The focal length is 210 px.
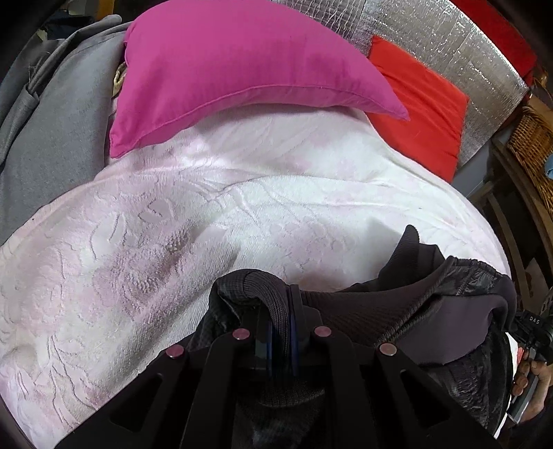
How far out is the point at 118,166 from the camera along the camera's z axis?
21.6 centimetres

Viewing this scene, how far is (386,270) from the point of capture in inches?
7.97

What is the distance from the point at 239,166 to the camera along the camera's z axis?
0.873ft

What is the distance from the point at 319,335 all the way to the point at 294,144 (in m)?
0.250

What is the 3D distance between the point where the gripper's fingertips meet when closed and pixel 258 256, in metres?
0.074

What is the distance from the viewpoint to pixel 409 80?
1.283 feet

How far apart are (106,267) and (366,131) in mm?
407

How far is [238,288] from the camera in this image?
11.8 cm

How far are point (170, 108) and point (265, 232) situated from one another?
0.149 m

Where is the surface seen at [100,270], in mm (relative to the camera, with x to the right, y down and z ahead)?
(-164, 32, 146)

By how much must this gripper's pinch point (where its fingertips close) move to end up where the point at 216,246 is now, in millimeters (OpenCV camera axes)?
(-55, -26, 63)

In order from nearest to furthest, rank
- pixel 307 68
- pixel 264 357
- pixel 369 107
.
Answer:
pixel 264 357 → pixel 307 68 → pixel 369 107

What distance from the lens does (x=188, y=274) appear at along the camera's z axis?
17.0 cm

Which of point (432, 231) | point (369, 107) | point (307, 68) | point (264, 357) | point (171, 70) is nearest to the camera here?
point (264, 357)

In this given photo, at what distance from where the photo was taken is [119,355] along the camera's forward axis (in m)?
0.115

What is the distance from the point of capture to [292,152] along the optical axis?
0.270 metres

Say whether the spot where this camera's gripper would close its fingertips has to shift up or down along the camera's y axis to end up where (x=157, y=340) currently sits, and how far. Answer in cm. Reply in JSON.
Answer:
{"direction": "down", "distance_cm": 4.7}

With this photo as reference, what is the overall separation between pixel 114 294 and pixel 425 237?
413 mm

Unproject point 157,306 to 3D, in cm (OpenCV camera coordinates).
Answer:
(-9.6, 5.7, 14.7)

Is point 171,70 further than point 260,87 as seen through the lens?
No

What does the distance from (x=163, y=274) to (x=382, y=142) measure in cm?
40.4

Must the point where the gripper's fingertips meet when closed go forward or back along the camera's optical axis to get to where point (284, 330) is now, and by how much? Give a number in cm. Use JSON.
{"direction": "back", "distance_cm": 3.9}

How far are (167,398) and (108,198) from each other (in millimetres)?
239

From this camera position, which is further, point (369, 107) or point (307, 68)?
point (369, 107)

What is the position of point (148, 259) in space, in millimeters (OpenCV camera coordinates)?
(-116, 21, 167)

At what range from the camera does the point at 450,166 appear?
1.558 feet

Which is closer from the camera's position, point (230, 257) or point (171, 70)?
point (171, 70)
